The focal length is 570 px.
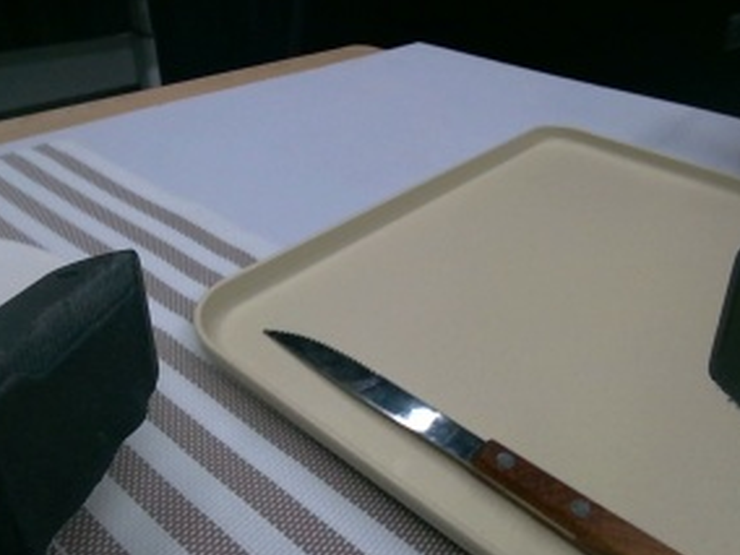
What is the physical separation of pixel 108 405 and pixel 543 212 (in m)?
0.340

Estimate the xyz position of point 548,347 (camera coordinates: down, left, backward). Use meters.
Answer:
(0.033, -0.083, -0.258)

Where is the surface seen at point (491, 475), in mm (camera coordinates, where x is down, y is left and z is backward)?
(68, -42, -190)

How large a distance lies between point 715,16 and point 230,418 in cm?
67.7

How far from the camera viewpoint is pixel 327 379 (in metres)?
0.233

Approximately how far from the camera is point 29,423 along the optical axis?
61mm

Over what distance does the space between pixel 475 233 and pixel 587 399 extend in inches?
5.44

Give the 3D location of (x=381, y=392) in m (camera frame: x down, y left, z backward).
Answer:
(0.046, -0.005, -0.224)

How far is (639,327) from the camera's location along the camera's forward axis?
0.908 ft

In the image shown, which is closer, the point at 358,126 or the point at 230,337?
the point at 230,337

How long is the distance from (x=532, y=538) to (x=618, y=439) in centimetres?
6.2

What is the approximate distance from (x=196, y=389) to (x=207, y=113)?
1.085 feet

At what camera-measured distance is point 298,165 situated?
41.2 centimetres

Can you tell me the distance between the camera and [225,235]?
1.067 ft

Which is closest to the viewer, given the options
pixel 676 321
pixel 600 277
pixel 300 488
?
pixel 300 488

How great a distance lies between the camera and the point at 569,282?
305 millimetres

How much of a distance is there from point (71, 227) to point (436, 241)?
0.672 ft

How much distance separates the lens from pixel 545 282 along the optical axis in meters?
0.303

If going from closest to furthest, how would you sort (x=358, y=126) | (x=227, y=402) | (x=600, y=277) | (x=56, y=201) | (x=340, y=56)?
(x=227, y=402)
(x=600, y=277)
(x=56, y=201)
(x=358, y=126)
(x=340, y=56)

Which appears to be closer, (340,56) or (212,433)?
(212,433)

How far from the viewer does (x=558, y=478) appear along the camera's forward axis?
0.198 meters

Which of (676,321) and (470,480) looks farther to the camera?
(676,321)

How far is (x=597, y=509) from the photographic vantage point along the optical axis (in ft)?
0.589
